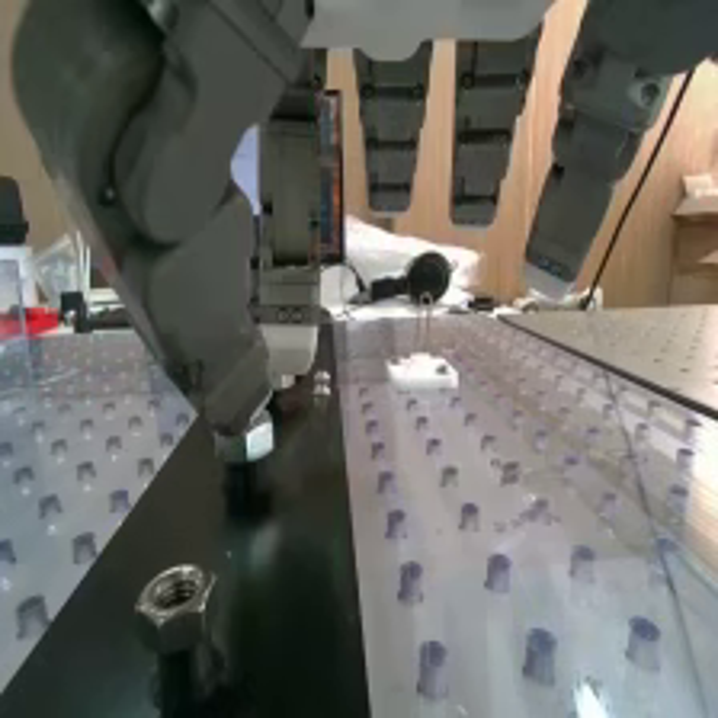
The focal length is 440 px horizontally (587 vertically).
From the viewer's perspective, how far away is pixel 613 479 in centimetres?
16.1

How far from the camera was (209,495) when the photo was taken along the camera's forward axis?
143 millimetres

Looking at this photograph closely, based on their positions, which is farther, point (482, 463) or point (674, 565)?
point (482, 463)

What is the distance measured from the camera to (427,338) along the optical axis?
394 mm

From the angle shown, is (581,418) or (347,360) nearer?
(581,418)

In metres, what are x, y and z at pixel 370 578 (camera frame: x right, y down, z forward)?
(0.002, 0.045, 0.119)

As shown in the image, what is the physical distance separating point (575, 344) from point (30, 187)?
306.6cm

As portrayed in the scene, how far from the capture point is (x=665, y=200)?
105.28 inches

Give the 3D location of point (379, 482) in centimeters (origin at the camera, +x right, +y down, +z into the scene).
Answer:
(0.6, 3.5, 16.5)

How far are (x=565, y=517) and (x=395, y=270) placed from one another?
107.2 centimetres

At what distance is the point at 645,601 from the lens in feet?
0.353

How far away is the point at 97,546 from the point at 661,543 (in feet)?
0.557

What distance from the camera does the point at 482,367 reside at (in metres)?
0.303

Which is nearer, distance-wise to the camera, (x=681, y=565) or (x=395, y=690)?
(x=395, y=690)

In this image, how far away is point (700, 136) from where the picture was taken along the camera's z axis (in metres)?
2.638

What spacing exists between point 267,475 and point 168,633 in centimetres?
7.9

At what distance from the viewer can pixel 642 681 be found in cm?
8.9
